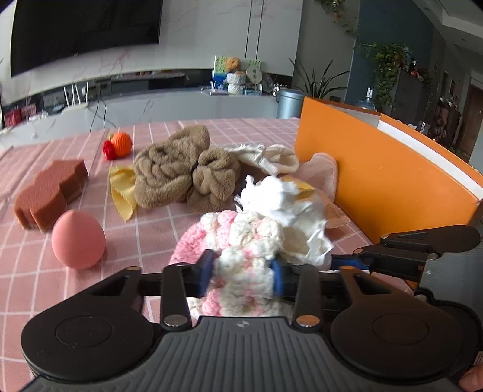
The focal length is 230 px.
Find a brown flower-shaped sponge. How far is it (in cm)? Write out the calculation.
Location: (217, 173)
Endpoints: (192, 176), (234, 186)
Span in pixels = √((234 − 192)² + (186 − 176)²) = 43 px
Actual span ≈ 4.5 cm
Distance = focal length × actual span ÷ span in pixels = 230 × 4.5 ÷ 43 = 24.1 cm
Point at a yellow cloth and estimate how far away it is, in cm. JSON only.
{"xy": [121, 177], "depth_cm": 27.4}
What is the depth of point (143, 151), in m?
0.256
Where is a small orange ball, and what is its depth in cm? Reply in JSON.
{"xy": [121, 140], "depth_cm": 33.5}
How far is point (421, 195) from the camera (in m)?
0.162
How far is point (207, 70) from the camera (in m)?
1.530
